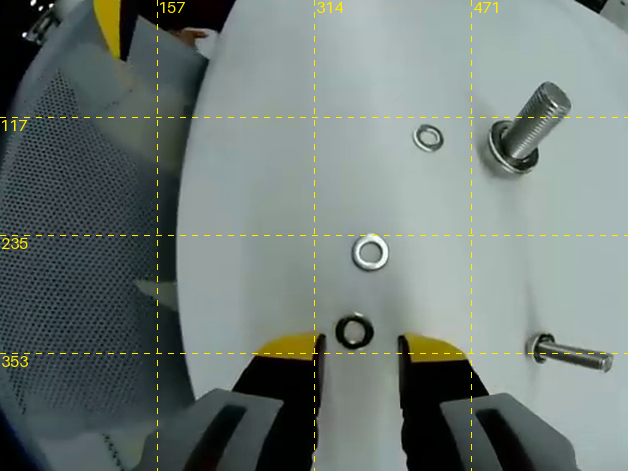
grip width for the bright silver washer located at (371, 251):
0.7 inches
